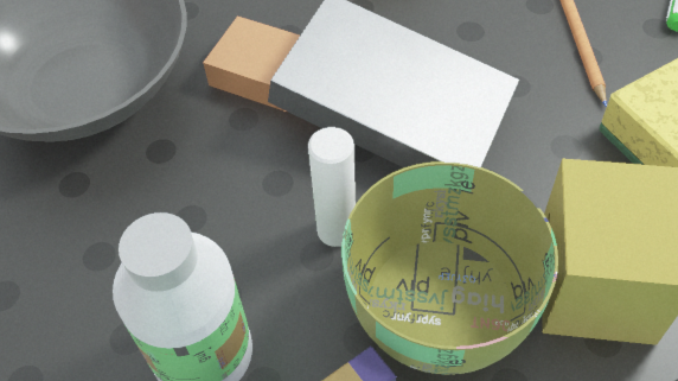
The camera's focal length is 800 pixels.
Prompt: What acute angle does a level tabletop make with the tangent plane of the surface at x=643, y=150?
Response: 89°

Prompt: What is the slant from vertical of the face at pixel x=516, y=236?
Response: 12°

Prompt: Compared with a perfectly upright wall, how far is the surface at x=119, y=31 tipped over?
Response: 55°

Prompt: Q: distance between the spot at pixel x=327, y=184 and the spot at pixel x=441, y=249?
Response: 3.3 inches

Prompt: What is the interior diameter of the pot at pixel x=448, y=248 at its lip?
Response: 3.8 inches

